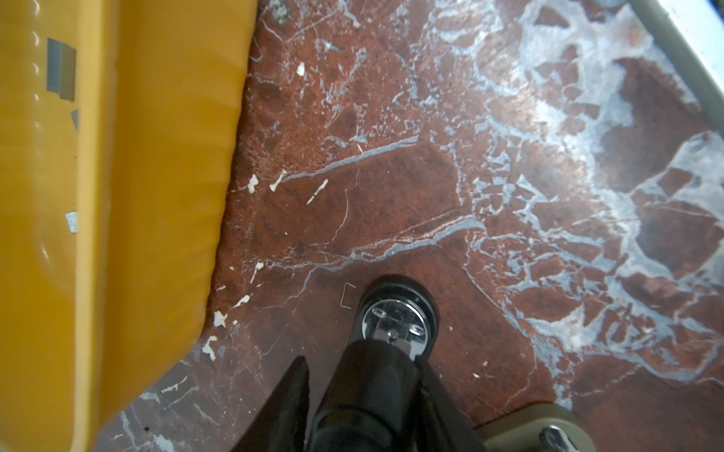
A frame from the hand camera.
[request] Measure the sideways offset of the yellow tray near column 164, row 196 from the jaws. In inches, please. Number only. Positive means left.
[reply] 2.6
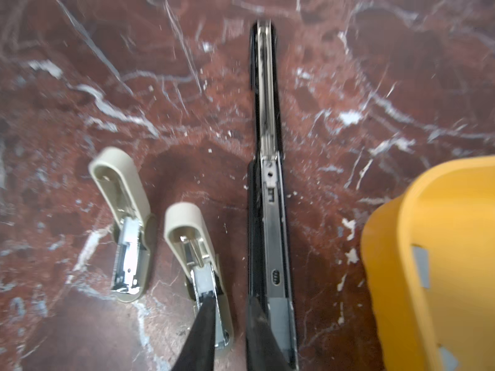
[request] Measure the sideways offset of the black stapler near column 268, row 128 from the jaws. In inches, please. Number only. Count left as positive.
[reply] -1.5
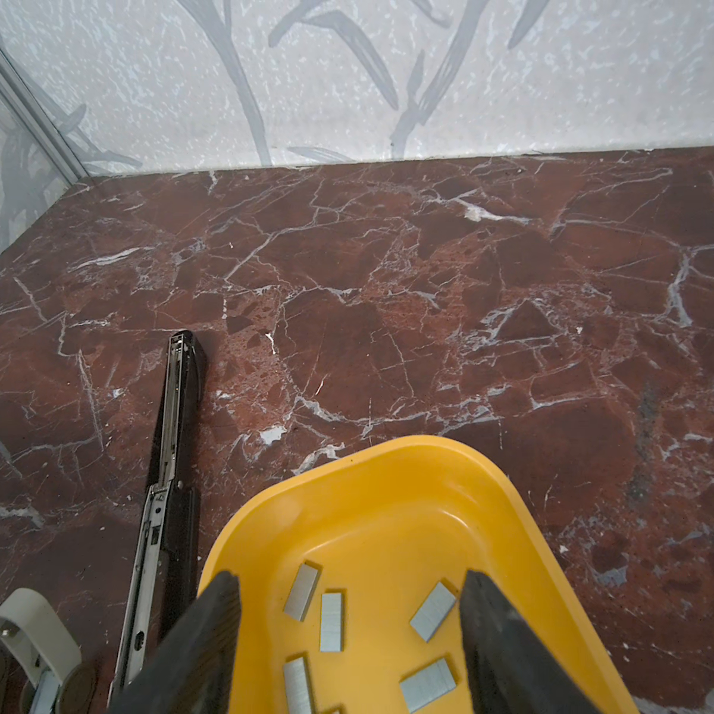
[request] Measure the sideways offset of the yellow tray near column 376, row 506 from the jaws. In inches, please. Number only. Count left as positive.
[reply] -0.9
